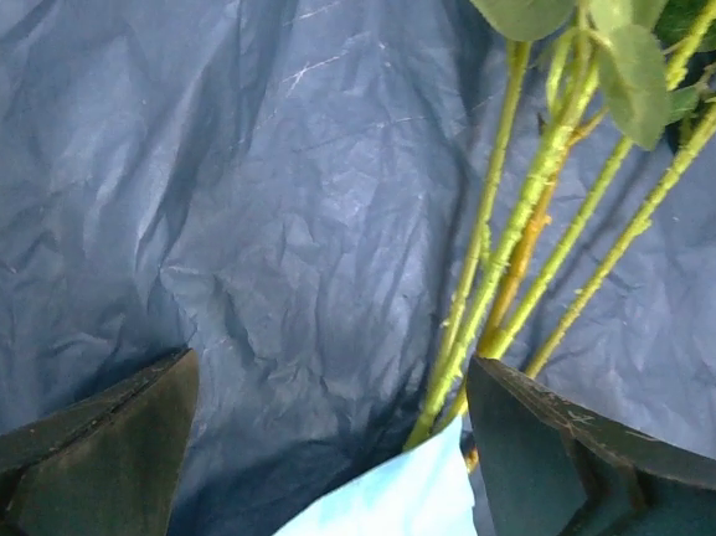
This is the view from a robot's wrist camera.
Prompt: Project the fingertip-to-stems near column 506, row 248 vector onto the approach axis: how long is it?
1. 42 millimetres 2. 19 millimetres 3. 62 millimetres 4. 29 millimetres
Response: 1.

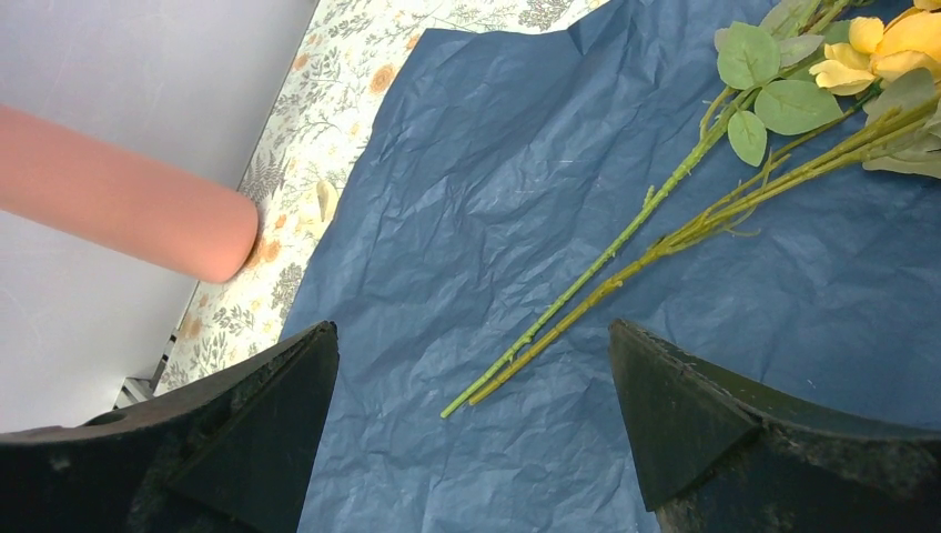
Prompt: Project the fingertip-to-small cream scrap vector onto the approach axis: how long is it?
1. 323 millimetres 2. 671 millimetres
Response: 1.

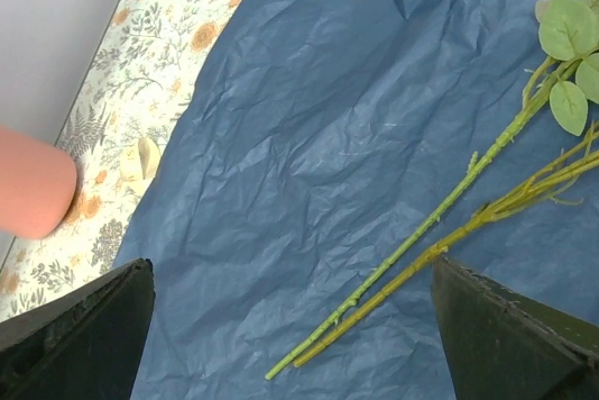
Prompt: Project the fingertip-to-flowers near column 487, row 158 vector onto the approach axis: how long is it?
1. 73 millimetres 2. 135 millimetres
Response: 2.

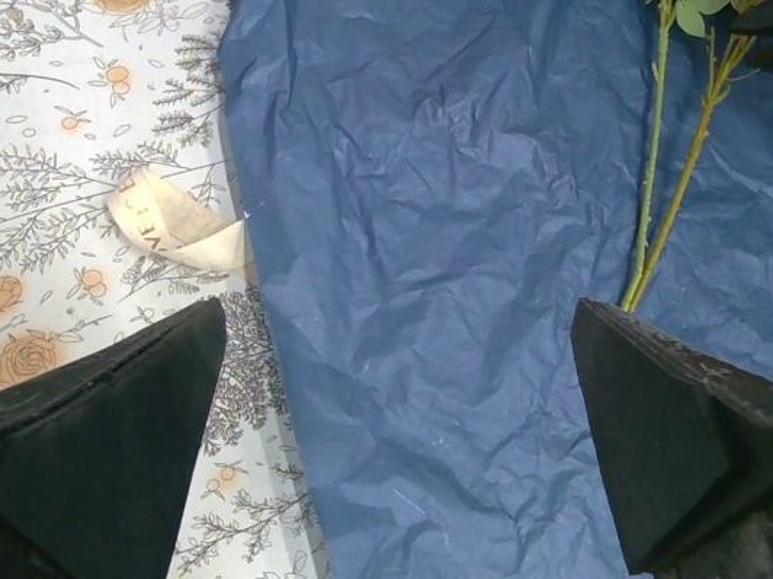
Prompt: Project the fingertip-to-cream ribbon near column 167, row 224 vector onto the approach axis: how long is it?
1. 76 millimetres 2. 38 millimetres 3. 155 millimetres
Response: 3.

